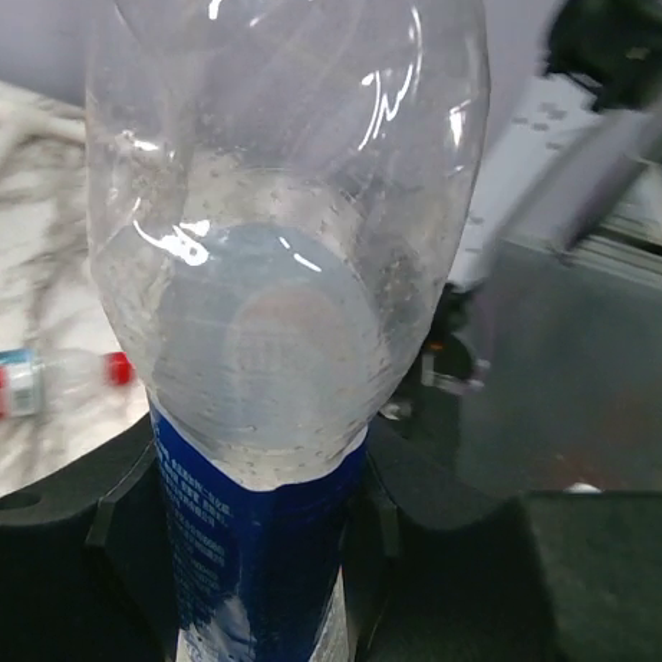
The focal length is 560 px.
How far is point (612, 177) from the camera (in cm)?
76.7
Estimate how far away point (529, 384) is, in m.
0.684
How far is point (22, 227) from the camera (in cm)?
64.0
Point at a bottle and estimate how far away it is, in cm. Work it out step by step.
Location: (17, 382)
Edge pixels: (28, 349), (35, 413)
Apparent span = √((35 - 28)² + (413 - 349)²) = 64 px
Actual span ≈ 5.8 cm
Distance from the camera = focal length × actual span / apparent span = 560 × 5.8 / 64 = 50.8 cm
